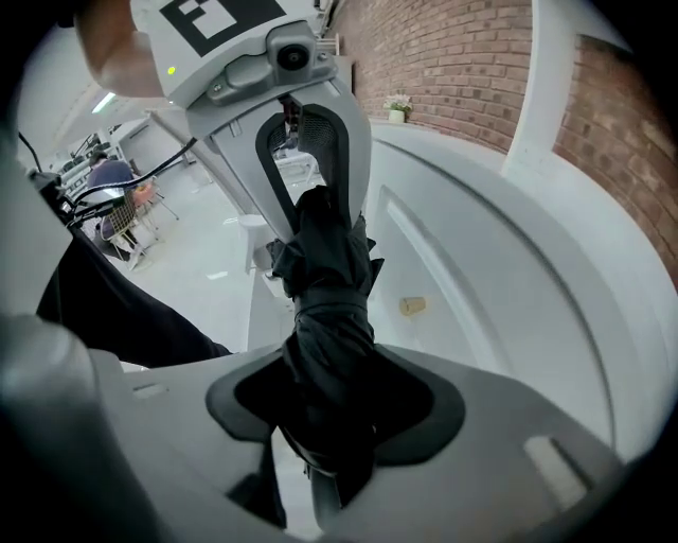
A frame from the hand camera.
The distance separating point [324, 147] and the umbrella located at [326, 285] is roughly 12 centimeters.
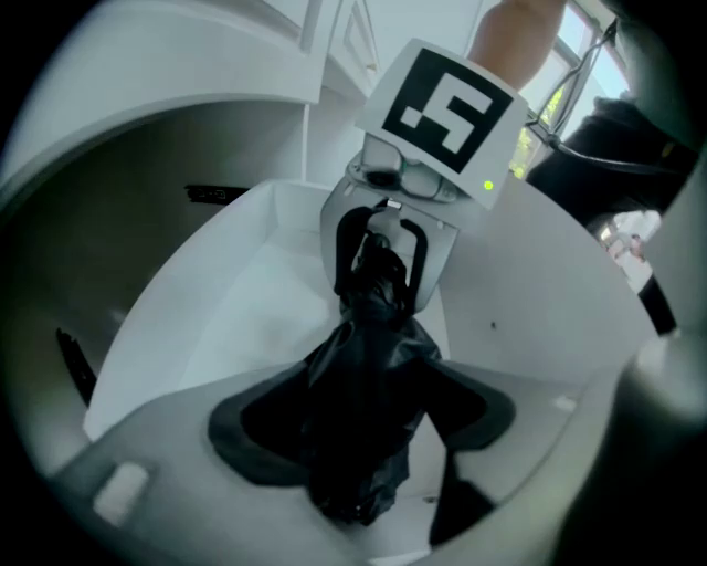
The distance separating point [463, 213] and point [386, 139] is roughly 7 centimeters.
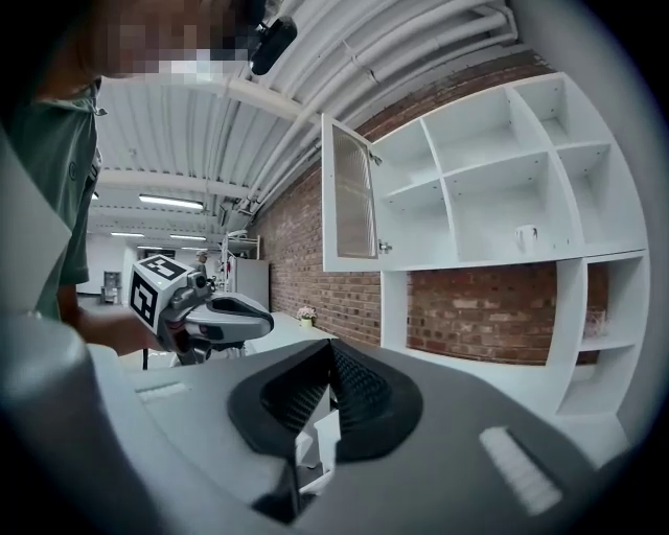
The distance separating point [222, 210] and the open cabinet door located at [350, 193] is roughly 316 centimeters.
